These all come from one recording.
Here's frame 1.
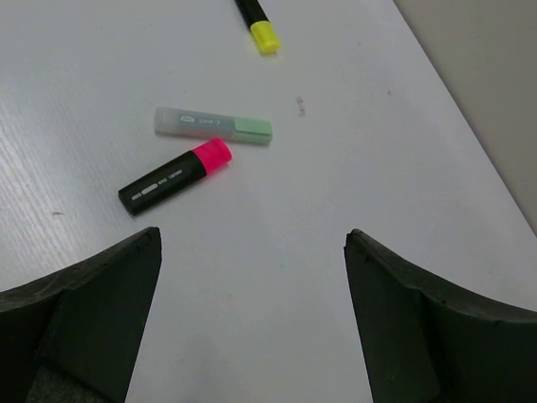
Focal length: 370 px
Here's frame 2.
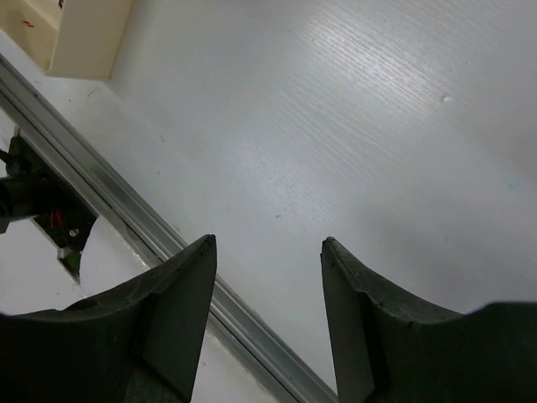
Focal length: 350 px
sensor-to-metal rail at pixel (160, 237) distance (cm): 43.1
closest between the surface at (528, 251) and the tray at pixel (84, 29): surface at (528, 251)
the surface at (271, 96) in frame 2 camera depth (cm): 31.7
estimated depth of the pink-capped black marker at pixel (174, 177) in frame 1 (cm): 31.3
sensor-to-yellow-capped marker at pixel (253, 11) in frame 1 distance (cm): 41.6
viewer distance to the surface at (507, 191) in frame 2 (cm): 24.0
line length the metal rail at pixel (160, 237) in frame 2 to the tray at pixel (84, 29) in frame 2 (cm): 23.8
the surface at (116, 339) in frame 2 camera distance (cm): 6.2
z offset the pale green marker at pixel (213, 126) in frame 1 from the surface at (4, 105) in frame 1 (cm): 7.0
